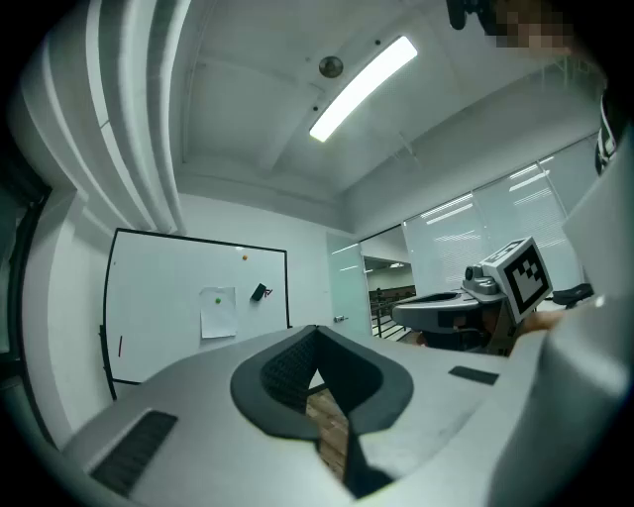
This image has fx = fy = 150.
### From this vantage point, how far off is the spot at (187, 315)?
2.2 ft

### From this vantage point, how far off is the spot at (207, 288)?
2.6 ft

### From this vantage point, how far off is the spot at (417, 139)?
6.4 ft

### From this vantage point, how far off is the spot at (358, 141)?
6.6 ft

